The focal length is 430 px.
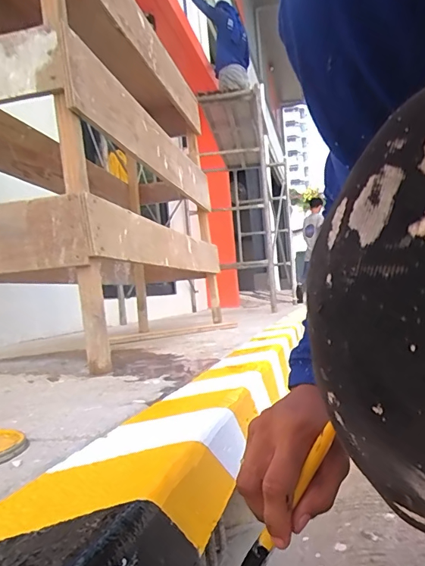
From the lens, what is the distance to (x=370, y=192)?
107 mm

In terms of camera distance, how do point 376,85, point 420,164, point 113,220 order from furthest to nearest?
point 113,220 → point 376,85 → point 420,164

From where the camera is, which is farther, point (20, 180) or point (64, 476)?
point (20, 180)

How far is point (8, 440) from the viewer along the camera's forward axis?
49.3 centimetres

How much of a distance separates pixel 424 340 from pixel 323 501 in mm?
262

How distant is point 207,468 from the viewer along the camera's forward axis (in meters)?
0.444

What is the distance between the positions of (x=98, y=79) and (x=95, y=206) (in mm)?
335

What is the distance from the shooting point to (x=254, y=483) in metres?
0.304

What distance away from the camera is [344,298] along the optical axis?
0.333ft

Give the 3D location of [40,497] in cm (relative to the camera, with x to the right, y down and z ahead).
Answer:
(-13.4, 17.1, 33.5)

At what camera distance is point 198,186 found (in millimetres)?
2049

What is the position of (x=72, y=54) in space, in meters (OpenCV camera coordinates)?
(-0.302, -0.495, 1.028)

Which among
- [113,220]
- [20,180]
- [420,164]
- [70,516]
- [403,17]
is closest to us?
[420,164]

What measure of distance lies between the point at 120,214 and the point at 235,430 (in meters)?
0.730

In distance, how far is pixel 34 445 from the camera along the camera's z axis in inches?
18.74

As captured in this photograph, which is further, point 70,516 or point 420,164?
point 70,516

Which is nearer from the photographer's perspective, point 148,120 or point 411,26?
point 411,26

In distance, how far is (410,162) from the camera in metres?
0.099

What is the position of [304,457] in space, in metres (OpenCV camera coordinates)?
(0.068, 0.128, 0.296)

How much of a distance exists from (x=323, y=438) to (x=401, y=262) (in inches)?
9.28

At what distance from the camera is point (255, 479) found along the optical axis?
305 millimetres

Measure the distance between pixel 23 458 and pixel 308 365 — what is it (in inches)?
11.90

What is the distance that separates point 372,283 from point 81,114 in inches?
41.82
